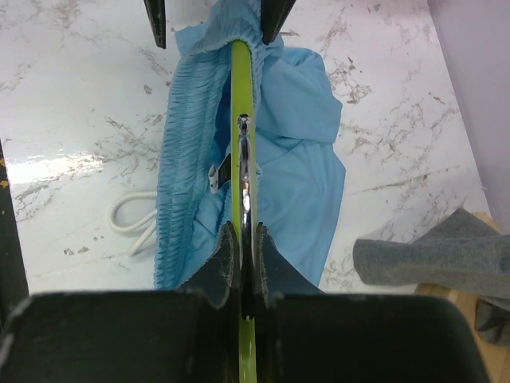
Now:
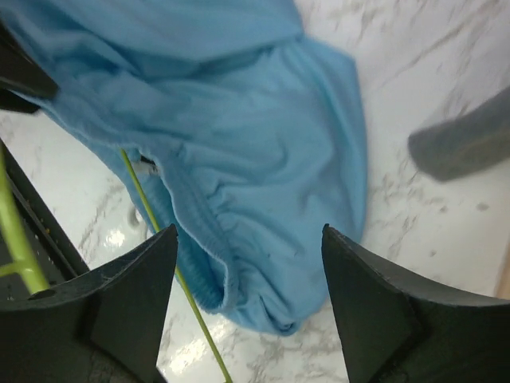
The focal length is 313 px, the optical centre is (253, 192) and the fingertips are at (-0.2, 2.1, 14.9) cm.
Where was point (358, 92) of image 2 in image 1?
[342, 191]
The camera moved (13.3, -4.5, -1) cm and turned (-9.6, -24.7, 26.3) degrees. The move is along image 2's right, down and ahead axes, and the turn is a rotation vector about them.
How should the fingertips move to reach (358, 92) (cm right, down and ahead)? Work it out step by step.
In image 1: (342, 191)
Lens distortion: small
Corrected for the turn = (342, 191) rotated by (9.6, 24.7, -26.3) degrees = (493, 44)
Parallax in x = 493 - 358 = 135 px
Pixels from centre = 493 - 253 = 240 px
Depth = (focal length · move right - pixels from centre · move ahead) / parallax = (313 · 13.3 - 240 · (-1)) / 135 = (4162.9 - (-240)) / 135 = 4402.9 / 135 = 32.6 cm
Right of the camera ≈ 11.1 cm
Down from the camera ≈ -10.4 cm
Offset = (right, down, depth) - fingertips = (11.1, -10.4, 32.6) - (-0.2, 2.1, 14.9) = (11.3, -12.5, 17.7) cm
Between the fingers? no
